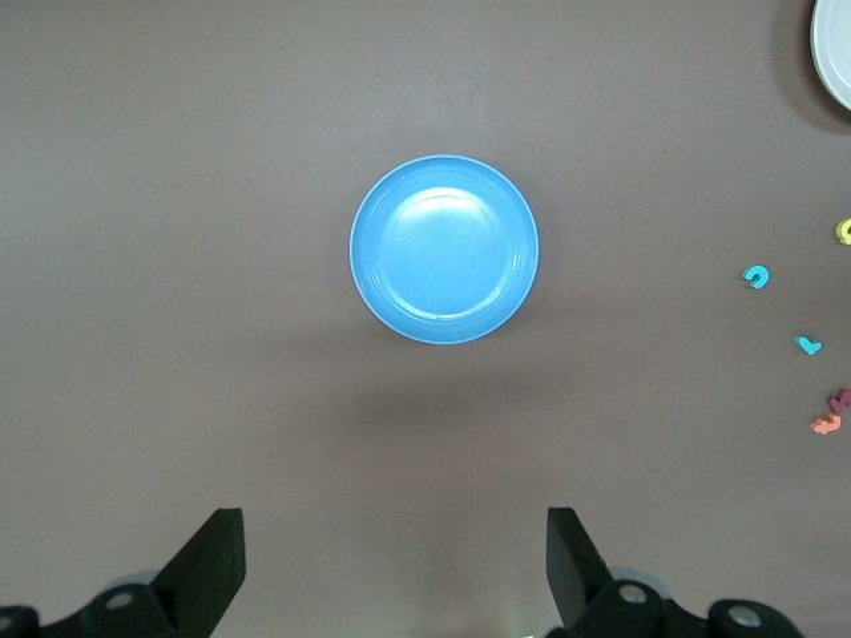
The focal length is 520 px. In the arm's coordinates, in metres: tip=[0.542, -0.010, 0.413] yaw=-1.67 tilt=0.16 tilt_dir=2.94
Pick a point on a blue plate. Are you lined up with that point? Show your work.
Blue plate: pixel (444, 233)
Where the gripper would land: (426, 288)
Offset right in the image ≈ 0.021 m
Offset up in the image ≈ 0.060 m
Image right, in the arm's axes = (cos(yaw), sin(yaw)) = (cos(-1.67), sin(-1.67)) = (-0.099, -0.995)
Image up, in the arm's axes = (-sin(yaw), cos(yaw)) = (0.995, -0.099)
Move = offset right * image right + offset up * image up = 0.021 * (-0.099, -0.995) + 0.060 * (0.995, -0.099) = (0.058, -0.027) m
Target = tip + move = (0.542, -0.010) + (0.058, -0.027) = (0.600, -0.037) m
Distance to move = sqrt(0.058^2 + (-0.027)^2) = 0.064 m
Lined up (within 0.02 m)? 0.064 >= 0.02, so no
